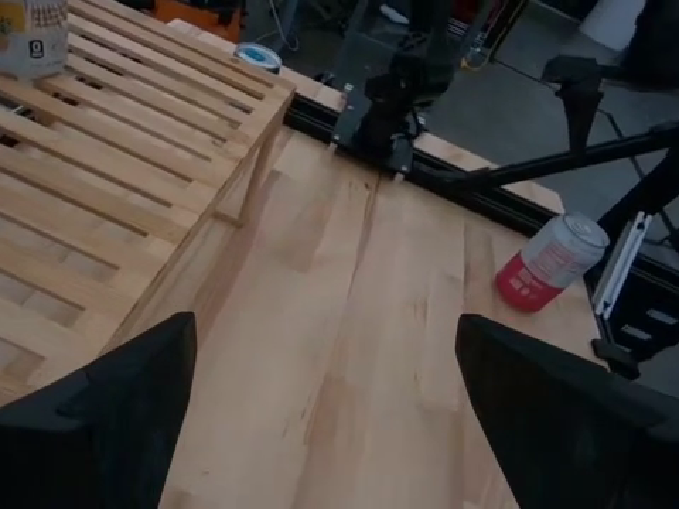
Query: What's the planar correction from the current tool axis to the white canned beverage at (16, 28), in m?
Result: You'd move 0.164 m to the left and 0.090 m up.
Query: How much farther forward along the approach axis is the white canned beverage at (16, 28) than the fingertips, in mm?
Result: It's 184 mm.
